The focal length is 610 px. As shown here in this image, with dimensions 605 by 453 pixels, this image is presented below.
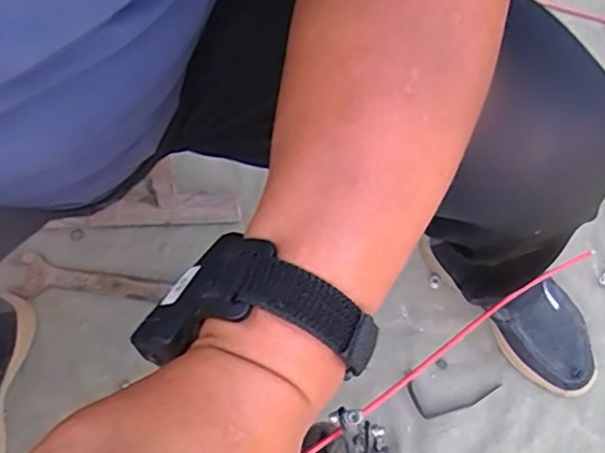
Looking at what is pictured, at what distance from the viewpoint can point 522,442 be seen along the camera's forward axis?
2.223 feet

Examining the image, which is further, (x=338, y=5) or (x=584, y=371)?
(x=584, y=371)

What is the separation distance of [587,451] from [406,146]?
0.59 m

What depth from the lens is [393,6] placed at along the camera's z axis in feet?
0.81

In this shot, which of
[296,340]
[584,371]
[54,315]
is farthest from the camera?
[54,315]

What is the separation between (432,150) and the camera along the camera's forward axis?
25.2 cm

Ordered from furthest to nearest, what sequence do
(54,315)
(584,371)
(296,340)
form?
(54,315) > (584,371) > (296,340)

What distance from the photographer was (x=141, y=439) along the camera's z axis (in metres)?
0.20

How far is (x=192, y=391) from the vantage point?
0.698ft

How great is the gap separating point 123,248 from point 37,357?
17.1 centimetres

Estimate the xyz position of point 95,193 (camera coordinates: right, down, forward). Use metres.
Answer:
(-0.128, -0.018, 0.403)

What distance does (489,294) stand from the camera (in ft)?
1.96

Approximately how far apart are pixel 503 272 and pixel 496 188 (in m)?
0.19

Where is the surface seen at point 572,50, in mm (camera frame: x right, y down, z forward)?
(144, -92, 330)

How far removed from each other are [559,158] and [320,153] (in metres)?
0.17

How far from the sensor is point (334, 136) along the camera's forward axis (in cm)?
24.7

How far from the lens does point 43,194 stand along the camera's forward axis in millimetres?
372

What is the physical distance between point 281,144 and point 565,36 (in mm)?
176

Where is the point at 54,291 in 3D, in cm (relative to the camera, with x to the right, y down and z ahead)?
(-30.7, 8.6, 79.2)

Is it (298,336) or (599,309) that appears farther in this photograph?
(599,309)

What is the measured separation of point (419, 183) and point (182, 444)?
0.14 metres

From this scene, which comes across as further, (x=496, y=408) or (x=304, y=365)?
(x=496, y=408)

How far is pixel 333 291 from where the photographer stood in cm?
23.7
